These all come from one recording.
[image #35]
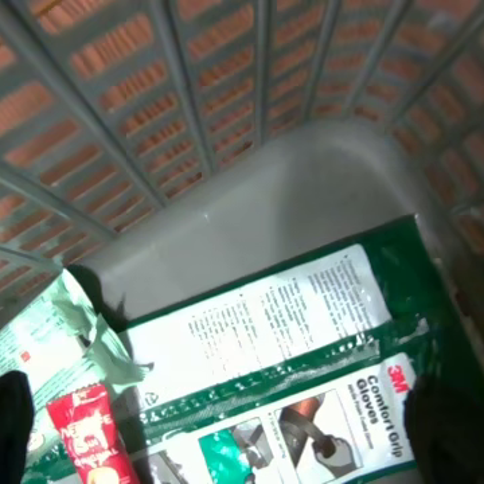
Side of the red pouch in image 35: left.
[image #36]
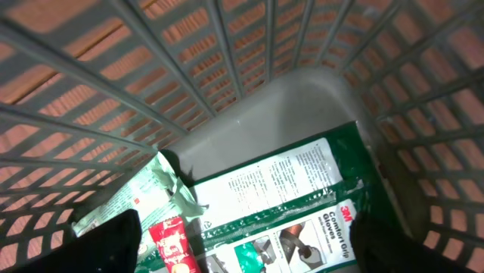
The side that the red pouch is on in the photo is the left.
